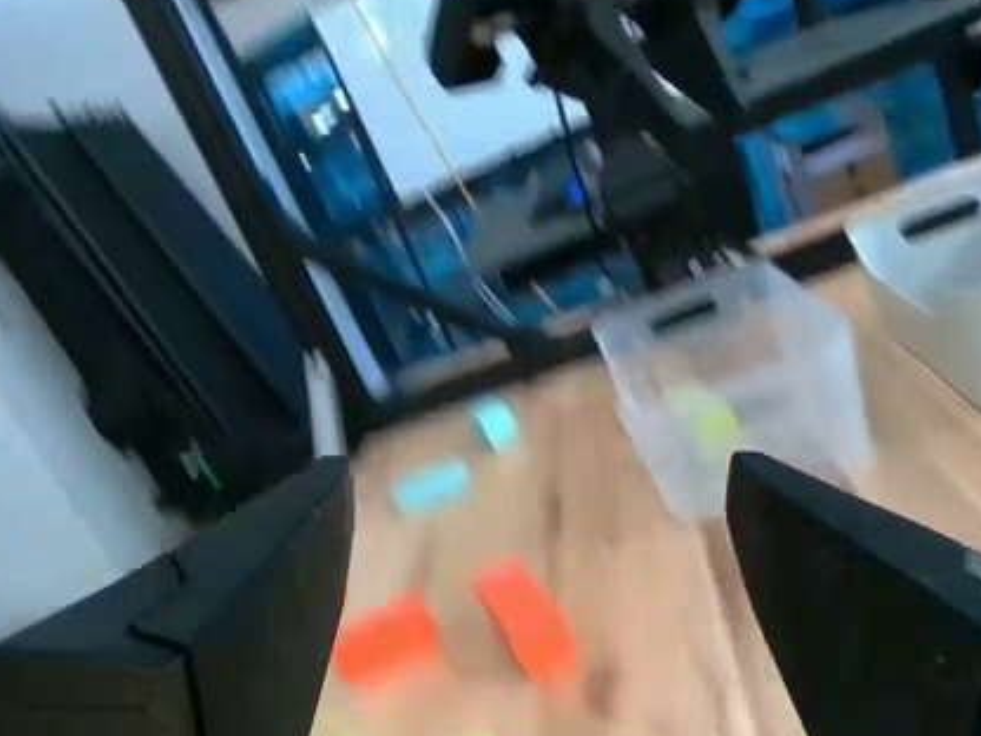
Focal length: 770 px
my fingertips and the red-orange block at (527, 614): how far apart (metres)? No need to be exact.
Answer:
Around 0.32 metres, I'd say.
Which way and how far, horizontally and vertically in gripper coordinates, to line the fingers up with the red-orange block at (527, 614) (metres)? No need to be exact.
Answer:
The gripper should go 0.01 metres right and 0.21 metres down.
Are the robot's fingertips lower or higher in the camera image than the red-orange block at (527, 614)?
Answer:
In the camera image, the robot's fingertips appear higher than the red-orange block at (527, 614).
